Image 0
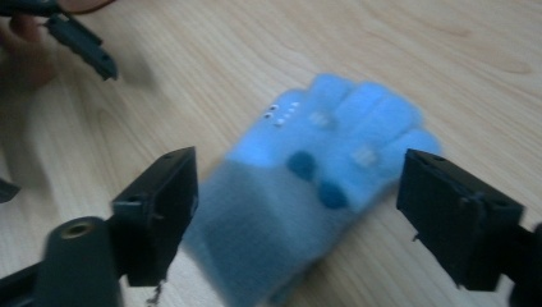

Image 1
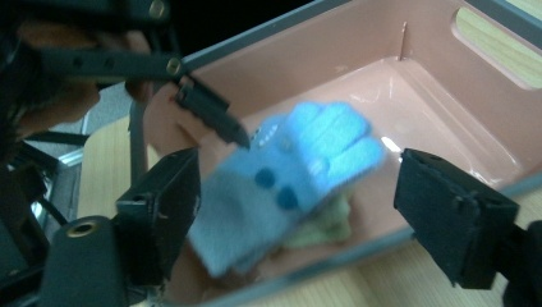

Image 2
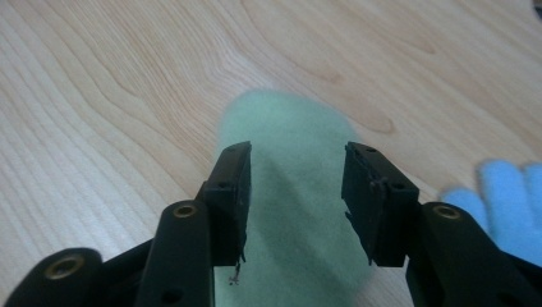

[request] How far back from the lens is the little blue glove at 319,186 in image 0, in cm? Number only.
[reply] 13
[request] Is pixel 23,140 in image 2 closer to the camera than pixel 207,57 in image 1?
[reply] Yep
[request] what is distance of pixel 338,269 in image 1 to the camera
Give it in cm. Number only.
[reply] 13
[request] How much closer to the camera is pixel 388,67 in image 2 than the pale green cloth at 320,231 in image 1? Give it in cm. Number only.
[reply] 3
